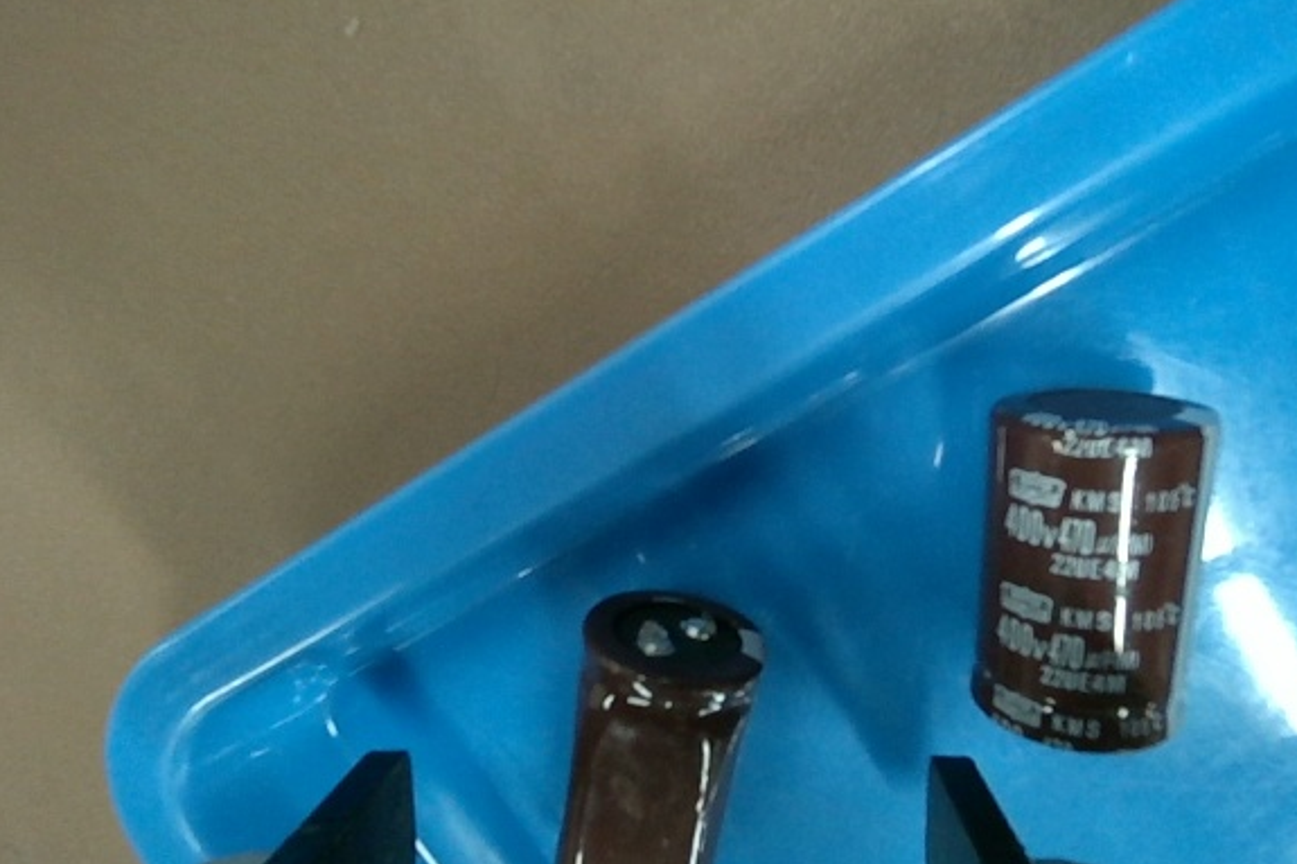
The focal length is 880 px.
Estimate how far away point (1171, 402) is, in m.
0.120
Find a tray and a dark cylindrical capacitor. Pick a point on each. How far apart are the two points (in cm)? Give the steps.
Tray: pixel (1196, 219), depth ≈ 12.1 cm
Dark cylindrical capacitor: pixel (1101, 472), depth ≈ 10.9 cm
Offset across the image ≈ 4.0 cm
Depth offset = 12.1 - 10.9 = 1.2 cm
Total distance = √(offset across the image² + depth offset²) = √(4.0² + 1.2²) = 4.2 cm
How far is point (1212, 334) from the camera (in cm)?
12.5
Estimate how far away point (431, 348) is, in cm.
14.8
